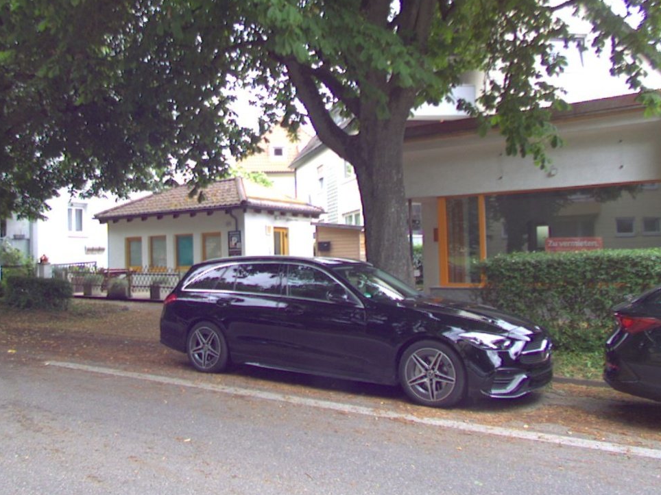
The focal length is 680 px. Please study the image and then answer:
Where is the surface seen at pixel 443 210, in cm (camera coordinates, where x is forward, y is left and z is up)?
(1554, -238, 79)

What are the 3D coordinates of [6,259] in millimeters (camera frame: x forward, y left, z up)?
(24408, 12279, -463)

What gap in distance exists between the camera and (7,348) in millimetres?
10153

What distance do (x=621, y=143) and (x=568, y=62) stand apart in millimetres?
4601

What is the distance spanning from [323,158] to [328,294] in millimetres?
26574

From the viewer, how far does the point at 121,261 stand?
23.3 metres

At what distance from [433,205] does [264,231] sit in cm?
647

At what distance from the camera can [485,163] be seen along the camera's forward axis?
15068 mm

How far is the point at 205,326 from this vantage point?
827 centimetres

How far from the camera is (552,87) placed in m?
9.88

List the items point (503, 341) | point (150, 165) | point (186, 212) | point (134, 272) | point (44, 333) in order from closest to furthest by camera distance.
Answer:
point (503, 341)
point (44, 333)
point (150, 165)
point (186, 212)
point (134, 272)

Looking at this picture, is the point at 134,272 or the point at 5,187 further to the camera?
the point at 134,272

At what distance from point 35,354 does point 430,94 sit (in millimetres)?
6955

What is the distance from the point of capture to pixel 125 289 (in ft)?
63.7

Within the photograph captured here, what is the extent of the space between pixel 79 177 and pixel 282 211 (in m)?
6.75

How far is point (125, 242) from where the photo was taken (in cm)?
2337

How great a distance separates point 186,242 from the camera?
873 inches

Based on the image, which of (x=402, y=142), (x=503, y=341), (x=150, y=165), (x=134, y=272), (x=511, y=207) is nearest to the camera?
(x=503, y=341)

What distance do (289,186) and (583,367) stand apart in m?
41.7

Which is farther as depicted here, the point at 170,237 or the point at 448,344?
the point at 170,237

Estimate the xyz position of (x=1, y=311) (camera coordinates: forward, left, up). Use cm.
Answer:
(1470, 751, -143)

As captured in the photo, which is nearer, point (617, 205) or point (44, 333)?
point (44, 333)

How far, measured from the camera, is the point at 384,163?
10306 millimetres
